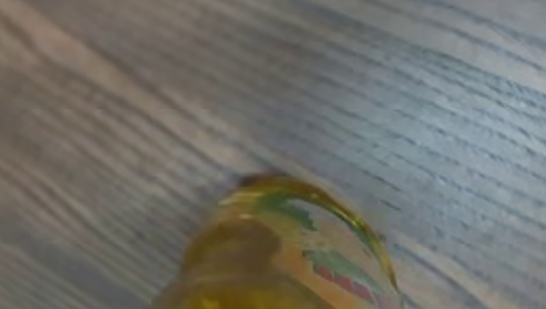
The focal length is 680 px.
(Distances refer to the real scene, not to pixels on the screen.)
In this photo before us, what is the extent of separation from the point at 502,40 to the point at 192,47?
11.0cm

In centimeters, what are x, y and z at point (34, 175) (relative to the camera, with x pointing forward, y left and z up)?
(25.1, 8.7, -0.8)

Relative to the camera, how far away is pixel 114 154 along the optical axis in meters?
0.25

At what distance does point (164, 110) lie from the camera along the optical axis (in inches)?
9.82

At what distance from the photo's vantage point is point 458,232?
245mm

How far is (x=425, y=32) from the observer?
246mm

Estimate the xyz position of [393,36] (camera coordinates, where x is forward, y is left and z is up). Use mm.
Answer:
(246, -43, 41)

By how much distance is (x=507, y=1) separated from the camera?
24.5 centimetres

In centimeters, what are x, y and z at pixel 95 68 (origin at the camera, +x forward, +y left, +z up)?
(25.0, 6.4, 3.0)

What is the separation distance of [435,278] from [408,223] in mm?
23

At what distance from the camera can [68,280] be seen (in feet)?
0.82

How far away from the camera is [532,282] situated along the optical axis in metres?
0.24

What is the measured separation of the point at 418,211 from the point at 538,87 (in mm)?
61

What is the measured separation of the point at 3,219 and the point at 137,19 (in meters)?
0.09

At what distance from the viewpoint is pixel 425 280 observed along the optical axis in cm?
24.5

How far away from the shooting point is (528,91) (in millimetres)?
244

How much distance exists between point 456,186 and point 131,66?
12.5 cm

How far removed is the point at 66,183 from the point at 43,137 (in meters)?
0.02
